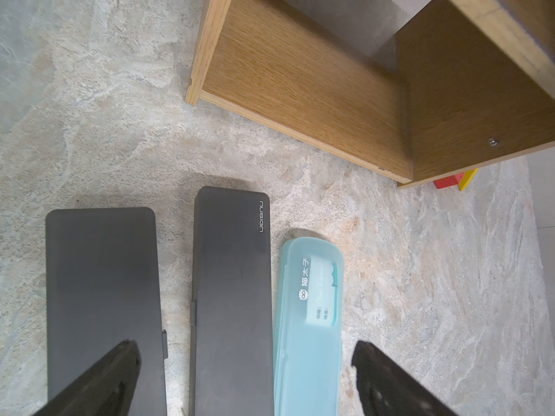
If you measured straight from the point at (284, 152) to the point at (366, 253) with a ruler, what would you get? Measure in m.
=> 0.157 m
Compute the depth of the point at (93, 17) in camera coordinates. Measure in m.
=> 0.188 m
Estimate the distance from the camera to the point at (366, 253). Measure in m.
=> 0.307 m
Find the distance between the point at (474, 136) and the camera. Measure in m.
=> 0.294 m
Give me the range from the camera to the point at (309, 373). Measure in m.
=> 0.223 m
Which one is closer to the lens, the point at (123, 123) or the point at (403, 73), in this image?
=> the point at (123, 123)
What's the distance to the point at (284, 152) from the camera position? Measure in m.
=> 0.269 m
